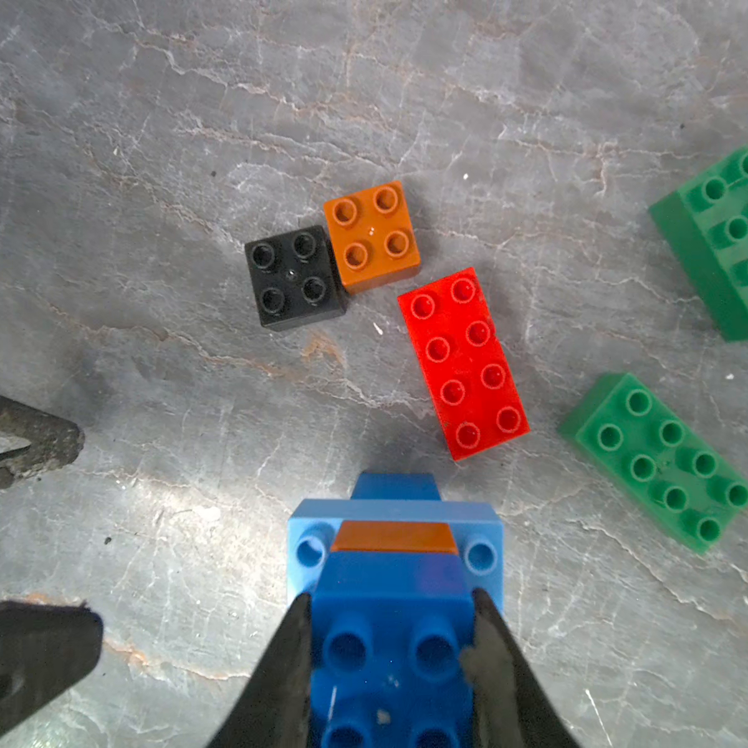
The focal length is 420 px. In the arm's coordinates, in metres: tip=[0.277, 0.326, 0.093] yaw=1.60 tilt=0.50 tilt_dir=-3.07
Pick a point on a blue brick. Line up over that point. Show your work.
Blue brick: pixel (391, 606)
Where the gripper would land: (392, 611)
Gap right in the image ≈ 0.000 m
Gap up in the image ≈ 0.008 m
Image right, in the arm's axes = (cos(yaw), sin(yaw)) = (cos(1.60), sin(1.60)) = (-0.029, 1.000)
Image up, in the arm's axes = (-sin(yaw), cos(yaw)) = (-1.000, -0.029)
Move = gap right * image right + gap up * image up = 0.000 * (-0.029, 1.000) + 0.008 * (-1.000, -0.029) = (-0.008, 0.000) m
Goal = tip + move = (0.277, 0.326) + (-0.008, 0.000) = (0.269, 0.326) m
Length of the move = sqrt((-0.008)^2 + 0.000^2) = 0.008 m
Lined up to begin with (within 0.02 m)? 0.008 < 0.02, so yes
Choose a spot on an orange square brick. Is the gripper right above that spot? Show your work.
Orange square brick: pixel (371, 229)
Where the gripper would land: (392, 611)
Gap right in the image ≈ -0.011 m
Gap up in the image ≈ 0.104 m
Image right, in the arm's axes = (cos(yaw), sin(yaw)) = (cos(1.60), sin(1.60)) = (-0.029, 1.000)
Image up, in the arm's axes = (-sin(yaw), cos(yaw)) = (-1.000, -0.029)
Move = gap right * image right + gap up * image up = -0.011 * (-0.029, 1.000) + 0.104 * (-1.000, -0.029) = (-0.104, -0.014) m
Goal = tip + move = (0.277, 0.326) + (-0.104, -0.014) = (0.173, 0.312) m
Length of the move = sqrt((-0.104)^2 + (-0.014)^2) = 0.105 m
Lined up (within 0.02 m)? 0.105 >= 0.02, so no
